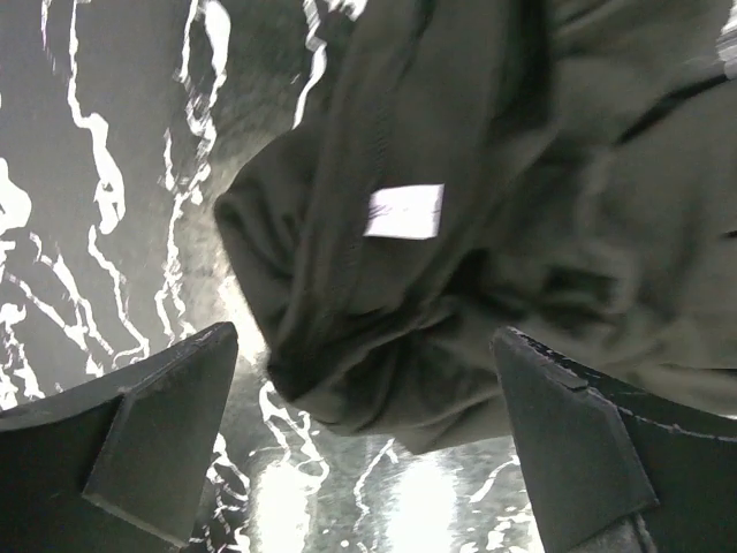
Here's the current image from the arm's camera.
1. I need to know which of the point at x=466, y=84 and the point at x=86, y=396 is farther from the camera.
The point at x=466, y=84.
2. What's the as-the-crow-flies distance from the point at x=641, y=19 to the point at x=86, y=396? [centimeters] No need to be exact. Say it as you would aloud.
Twenty-one centimetres.
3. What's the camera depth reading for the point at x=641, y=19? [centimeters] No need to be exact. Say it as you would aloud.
Seventeen centimetres.
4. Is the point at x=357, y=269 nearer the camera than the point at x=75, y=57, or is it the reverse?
The point at x=357, y=269.
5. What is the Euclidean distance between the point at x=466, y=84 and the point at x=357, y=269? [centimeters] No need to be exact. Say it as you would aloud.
Seven centimetres.
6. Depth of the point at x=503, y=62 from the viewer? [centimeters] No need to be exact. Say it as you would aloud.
Fourteen centimetres.
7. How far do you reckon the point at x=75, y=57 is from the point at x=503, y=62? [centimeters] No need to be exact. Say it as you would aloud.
Eighteen centimetres.
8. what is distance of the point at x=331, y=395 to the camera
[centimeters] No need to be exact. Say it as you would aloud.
Sixteen centimetres.
